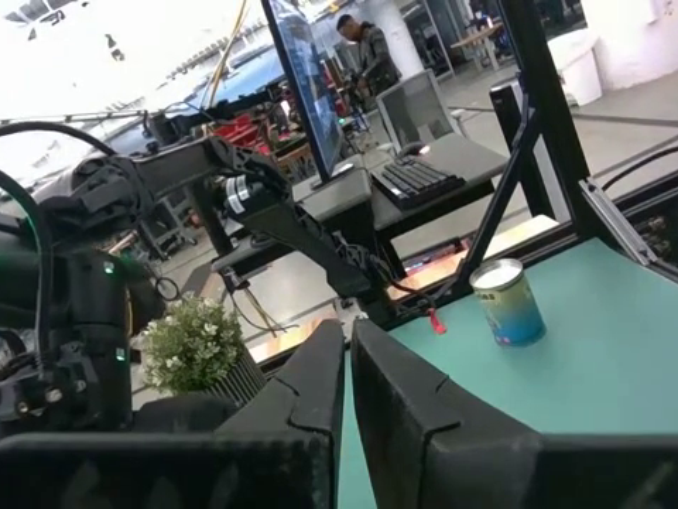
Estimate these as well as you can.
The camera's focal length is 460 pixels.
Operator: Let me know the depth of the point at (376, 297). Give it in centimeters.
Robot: About 78.4 centimeters.
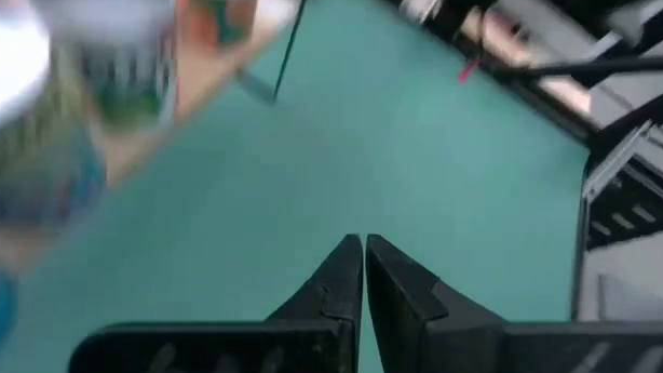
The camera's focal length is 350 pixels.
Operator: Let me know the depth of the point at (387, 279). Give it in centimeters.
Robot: About 7.8 centimeters.
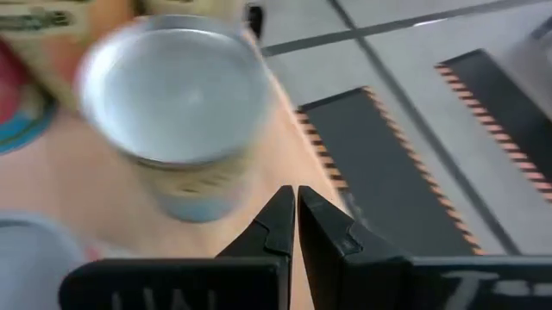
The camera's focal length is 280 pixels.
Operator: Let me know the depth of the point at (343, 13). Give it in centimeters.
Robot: About 179.7 centimeters.
